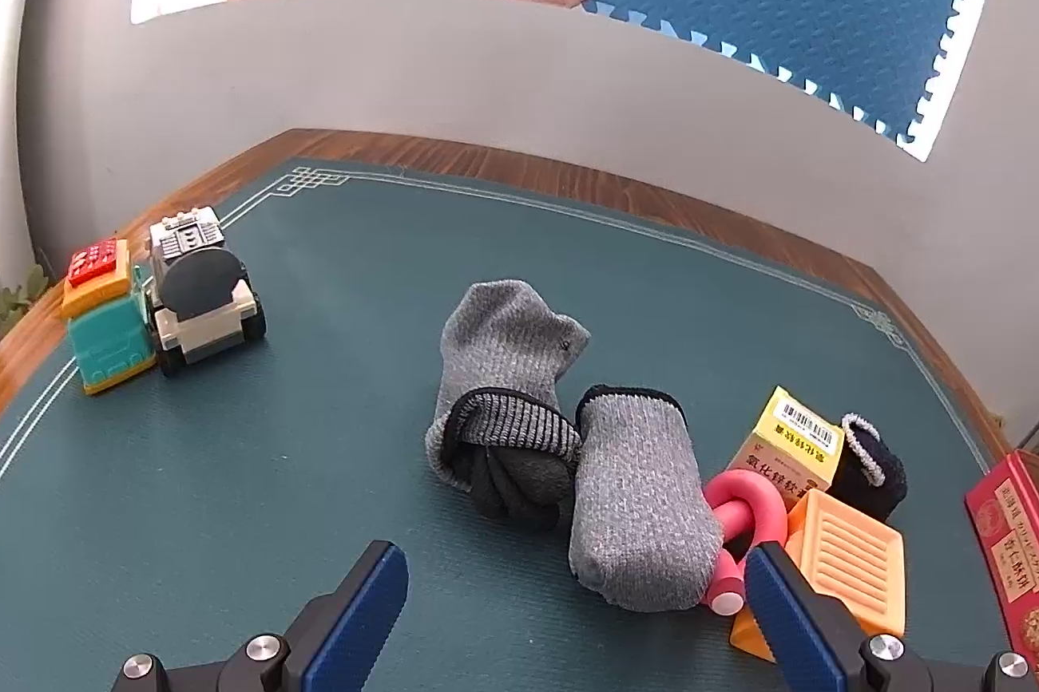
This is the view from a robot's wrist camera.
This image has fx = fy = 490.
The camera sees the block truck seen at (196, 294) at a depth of 18.3 cm.
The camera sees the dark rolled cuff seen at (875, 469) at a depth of 21.4 cm.
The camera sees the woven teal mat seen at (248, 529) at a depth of 16.4 cm.
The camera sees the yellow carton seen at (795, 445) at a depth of 20.5 cm.
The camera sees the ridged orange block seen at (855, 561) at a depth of 16.4 cm.
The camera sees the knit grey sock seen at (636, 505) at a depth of 16.0 cm.
